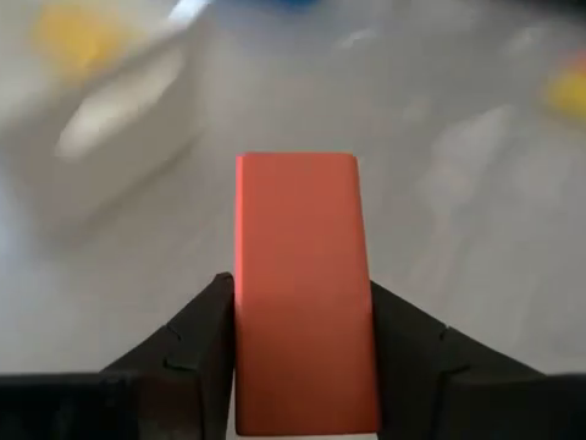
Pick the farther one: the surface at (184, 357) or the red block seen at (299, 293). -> the red block seen at (299, 293)
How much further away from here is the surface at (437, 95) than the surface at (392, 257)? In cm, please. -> 8.9 cm
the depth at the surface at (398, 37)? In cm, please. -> 34.6 cm
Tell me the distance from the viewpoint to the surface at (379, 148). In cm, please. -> 26.5 cm
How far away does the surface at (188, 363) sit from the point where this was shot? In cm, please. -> 6.0 cm
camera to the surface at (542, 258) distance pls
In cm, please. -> 23.6 cm
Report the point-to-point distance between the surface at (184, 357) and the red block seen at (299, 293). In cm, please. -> 3.1 cm
